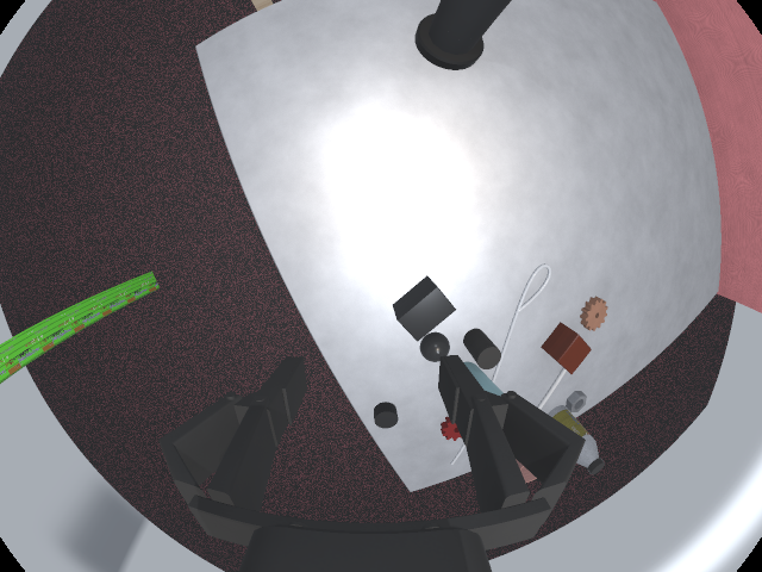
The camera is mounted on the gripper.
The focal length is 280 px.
**Question:** What distance is the gear at (x=593, y=314) from the camera at?
**Answer:** In this image, the depth of the gear at (x=593, y=314) is roughly 0.375 m.

**Question:** Is the cap at (x=385, y=415) at a distance of less than 0.5 m from the tips of the gripper fingers?
**Answer:** Yes

**Question:** What's the camera depth reading for the block at (x=423, y=309)?
**Answer:** The picture puts the block at (x=423, y=309) at a depth of 0.313 m.

**Question:** Along the gripper's pointing direction, how far is the fingertip plane from the cylinder at (x=481, y=348)?
**Answer:** Along the tool axis, the cylinder at (x=481, y=348) sits beyond the tool tip by 0.160 m.

**Question:** Of the ball at (x=435, y=347) and point (x=463, y=331), which is nearer to your fingertips?
**Answer:** Of the ball at (x=435, y=347) and point (x=463, y=331), the fingers are closer to the ball at (x=435, y=347).

**Question:** What's the forward offset of the cube at (x=566, y=347) from the fingertips along the tool axis?
**Answer:** The along-axis distance from the fingertips to the cube at (x=566, y=347) works out to 0.174 m.

**Question:** Left or right of the claw is the gear at (x=593, y=314)?
**Answer:** To line up with the gear at (x=593, y=314), the gripper must shift right.

**Question:** In the left-right direction, how far is the gear at (x=449, y=429) from the fingers?
**Answer:** In the left-right direction, the gear at (x=449, y=429) is displaced from the claw by 0.120 m to the right.

